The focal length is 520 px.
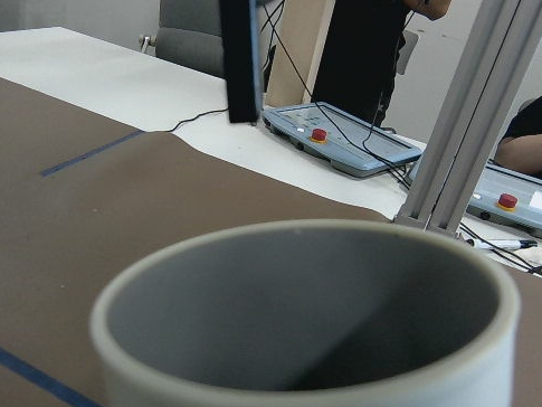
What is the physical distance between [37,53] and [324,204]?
38.55 inches

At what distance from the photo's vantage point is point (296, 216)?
597mm

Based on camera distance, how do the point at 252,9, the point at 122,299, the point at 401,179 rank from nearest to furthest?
the point at 122,299 → the point at 252,9 → the point at 401,179

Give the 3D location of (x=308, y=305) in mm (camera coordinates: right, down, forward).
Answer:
(11, 29, 147)

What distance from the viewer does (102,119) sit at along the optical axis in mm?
731

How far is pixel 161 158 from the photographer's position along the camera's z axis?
25.89 inches

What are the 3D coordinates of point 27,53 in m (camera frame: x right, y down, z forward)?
(-0.601, -0.371, 1.246)

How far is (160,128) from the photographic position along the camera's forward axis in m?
1.01

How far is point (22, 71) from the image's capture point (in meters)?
1.13

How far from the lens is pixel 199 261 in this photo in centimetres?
13.8

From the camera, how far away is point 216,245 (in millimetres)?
140

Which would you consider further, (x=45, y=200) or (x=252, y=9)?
(x=45, y=200)

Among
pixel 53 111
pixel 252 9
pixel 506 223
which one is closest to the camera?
pixel 252 9

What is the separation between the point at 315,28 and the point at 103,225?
841mm

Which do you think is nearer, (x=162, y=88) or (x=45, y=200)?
(x=45, y=200)

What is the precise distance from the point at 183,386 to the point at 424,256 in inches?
2.77

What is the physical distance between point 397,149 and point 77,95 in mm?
679

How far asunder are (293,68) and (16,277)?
3.052 ft

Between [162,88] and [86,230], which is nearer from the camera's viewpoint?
[86,230]

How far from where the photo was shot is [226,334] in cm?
14.4

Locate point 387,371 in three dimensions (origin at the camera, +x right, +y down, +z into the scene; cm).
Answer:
(3.1, 4.6, 14.2)

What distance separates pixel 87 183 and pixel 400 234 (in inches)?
19.28

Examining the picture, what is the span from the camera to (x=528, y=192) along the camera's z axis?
1.01 meters
